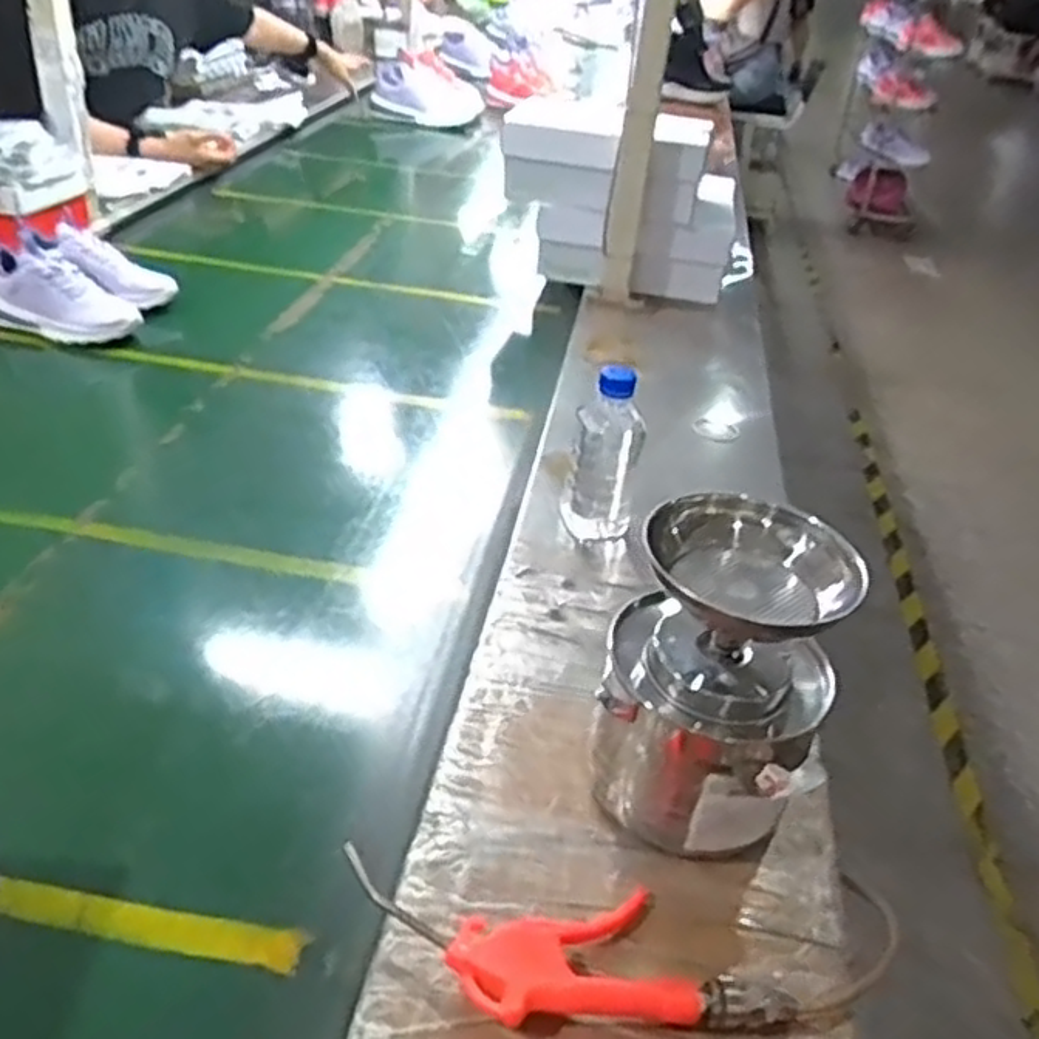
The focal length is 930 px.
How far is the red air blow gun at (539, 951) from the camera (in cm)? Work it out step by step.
Endpoints: (344, 846), (794, 1019)
Physical size ≈ 26.6 cm
Size in the image = √((794 − 344)² + (1019 − 846)²) = 482 px
Distance = focal length × physical size / size in the image = 930 × 26.6 / 482 = 51.3 cm
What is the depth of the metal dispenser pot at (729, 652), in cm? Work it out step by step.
Endpoints: (784, 504), (668, 853)
Physical size ≈ 22.9 cm
Size in the image = √((784 − 668)² + (853 − 504)²) = 368 px
Distance = focal length × physical size / size in the image = 930 × 22.9 / 368 = 57.9 cm
